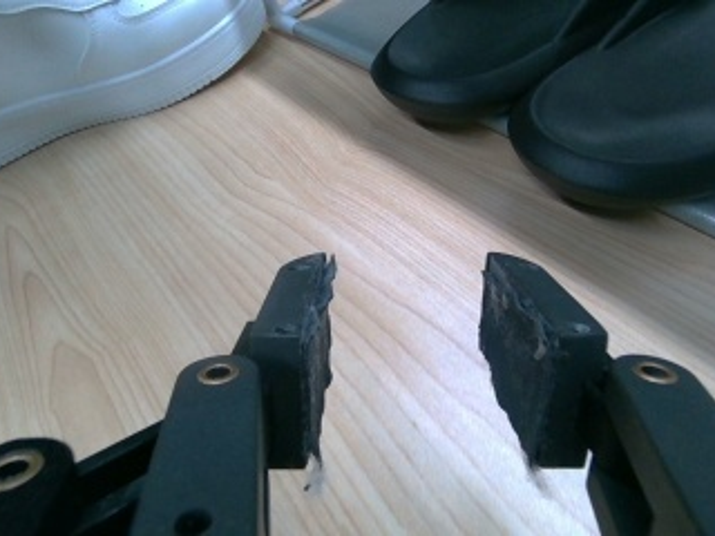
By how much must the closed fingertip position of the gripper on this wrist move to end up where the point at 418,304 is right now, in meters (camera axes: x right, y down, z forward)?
(0.014, 0.008, 0.083)

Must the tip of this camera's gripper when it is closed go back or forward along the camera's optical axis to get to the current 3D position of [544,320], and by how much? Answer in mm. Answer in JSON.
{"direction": "back", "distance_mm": 35}

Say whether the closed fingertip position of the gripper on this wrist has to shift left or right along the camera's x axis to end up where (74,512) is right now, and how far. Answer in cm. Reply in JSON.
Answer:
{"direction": "left", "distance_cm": 4.5}

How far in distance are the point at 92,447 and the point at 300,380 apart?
0.16 m

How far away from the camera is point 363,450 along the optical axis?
166 mm

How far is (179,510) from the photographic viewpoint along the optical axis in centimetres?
4.9

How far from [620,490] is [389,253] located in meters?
0.15

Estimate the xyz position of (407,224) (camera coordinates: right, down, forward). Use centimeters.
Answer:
(2.3, -2.0, 22.3)

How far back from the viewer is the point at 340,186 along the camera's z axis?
247mm

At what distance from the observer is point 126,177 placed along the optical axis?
29.4cm

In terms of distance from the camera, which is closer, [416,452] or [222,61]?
[416,452]

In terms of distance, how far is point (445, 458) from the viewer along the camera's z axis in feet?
0.52

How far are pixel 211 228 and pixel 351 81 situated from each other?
13.1cm

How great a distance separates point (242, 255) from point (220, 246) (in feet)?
0.05

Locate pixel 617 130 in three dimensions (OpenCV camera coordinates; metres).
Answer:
(0.098, -0.052, 0.180)

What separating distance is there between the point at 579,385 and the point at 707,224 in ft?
0.50

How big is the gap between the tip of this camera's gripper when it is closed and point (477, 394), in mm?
75

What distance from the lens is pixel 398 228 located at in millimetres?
222

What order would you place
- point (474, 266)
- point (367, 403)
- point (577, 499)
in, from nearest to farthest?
point (577, 499) → point (367, 403) → point (474, 266)

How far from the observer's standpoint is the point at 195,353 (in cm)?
20.5

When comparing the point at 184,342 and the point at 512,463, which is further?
the point at 184,342

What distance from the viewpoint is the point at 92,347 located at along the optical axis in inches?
8.68

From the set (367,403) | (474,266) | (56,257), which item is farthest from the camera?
(56,257)

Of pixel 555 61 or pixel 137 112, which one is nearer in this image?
pixel 555 61

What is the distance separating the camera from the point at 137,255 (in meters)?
0.25

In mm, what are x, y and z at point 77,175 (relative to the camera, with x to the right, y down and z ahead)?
(-175, -58, 307)

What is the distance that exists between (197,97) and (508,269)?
29.7 centimetres
